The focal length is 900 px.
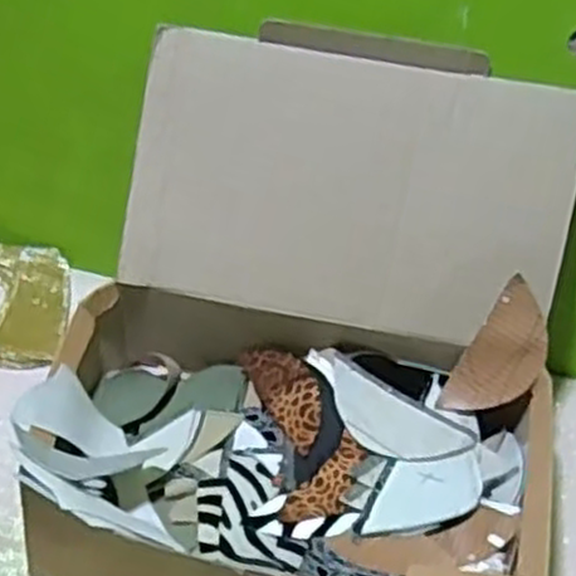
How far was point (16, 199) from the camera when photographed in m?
0.82

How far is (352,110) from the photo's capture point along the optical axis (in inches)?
25.66

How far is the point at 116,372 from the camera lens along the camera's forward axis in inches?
27.70

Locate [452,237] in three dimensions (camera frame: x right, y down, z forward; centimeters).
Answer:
(11.8, -3.7, 65.3)

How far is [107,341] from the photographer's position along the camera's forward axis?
0.71m

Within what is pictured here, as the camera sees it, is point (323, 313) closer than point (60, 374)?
No

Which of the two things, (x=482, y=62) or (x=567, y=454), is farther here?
(x=567, y=454)

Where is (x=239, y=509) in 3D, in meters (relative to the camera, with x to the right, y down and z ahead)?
(-0.033, 0.150, 0.611)

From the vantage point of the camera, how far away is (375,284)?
0.67m

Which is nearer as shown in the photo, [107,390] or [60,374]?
[60,374]

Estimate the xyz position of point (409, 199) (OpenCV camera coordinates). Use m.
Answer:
(0.088, -0.064, 0.656)

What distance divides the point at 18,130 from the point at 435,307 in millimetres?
381

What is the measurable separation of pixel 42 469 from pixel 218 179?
247mm

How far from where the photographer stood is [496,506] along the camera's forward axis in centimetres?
62.6

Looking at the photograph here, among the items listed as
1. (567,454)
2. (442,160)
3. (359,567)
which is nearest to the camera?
(359,567)

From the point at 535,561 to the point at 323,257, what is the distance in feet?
0.84

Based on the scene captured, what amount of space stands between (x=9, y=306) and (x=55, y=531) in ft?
0.86

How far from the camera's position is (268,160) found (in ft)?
2.18

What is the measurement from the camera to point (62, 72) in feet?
2.32

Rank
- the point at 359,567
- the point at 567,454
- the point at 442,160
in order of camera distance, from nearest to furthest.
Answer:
1. the point at 359,567
2. the point at 442,160
3. the point at 567,454

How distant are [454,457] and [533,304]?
0.12m

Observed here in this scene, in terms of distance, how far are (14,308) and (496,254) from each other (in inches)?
16.00

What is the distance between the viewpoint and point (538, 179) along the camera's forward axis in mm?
631
